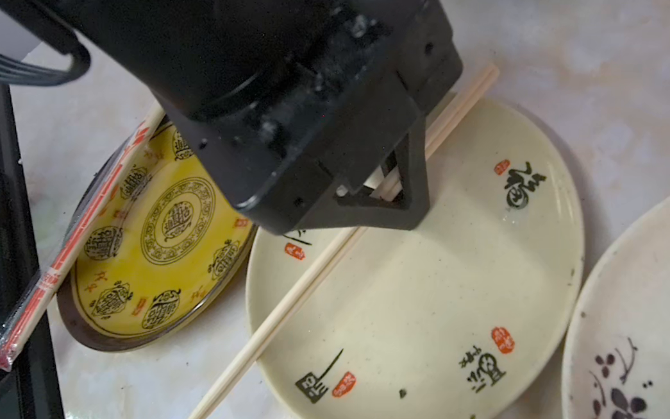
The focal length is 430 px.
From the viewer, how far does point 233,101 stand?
0.115m

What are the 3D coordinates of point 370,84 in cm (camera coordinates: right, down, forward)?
(0.9, -2.6, 9.8)

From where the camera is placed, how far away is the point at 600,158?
0.562 feet

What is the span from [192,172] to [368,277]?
0.154m

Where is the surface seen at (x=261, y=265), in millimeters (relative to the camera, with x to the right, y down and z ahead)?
(-33, 26, 220)

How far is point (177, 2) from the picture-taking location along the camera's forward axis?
0.324 feet

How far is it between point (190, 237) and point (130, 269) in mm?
44

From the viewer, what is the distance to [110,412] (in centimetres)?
25.0

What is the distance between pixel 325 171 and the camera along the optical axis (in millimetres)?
102

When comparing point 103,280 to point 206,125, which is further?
point 103,280

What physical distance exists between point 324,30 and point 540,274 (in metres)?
0.113

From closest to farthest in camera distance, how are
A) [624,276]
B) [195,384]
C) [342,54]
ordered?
1. [342,54]
2. [624,276]
3. [195,384]

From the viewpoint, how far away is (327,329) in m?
0.200

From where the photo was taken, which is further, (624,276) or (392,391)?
(392,391)

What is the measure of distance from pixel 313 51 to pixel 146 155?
0.786 ft

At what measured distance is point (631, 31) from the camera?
190 mm

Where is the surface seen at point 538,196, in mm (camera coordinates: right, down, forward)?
(86, -5, 168)

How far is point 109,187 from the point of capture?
299 millimetres

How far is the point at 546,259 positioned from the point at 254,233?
145 mm

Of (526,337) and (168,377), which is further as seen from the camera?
(168,377)

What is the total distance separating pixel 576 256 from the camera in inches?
5.60

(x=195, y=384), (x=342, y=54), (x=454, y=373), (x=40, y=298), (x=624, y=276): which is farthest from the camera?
(x=40, y=298)

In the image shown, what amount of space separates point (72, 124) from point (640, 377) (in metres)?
0.450
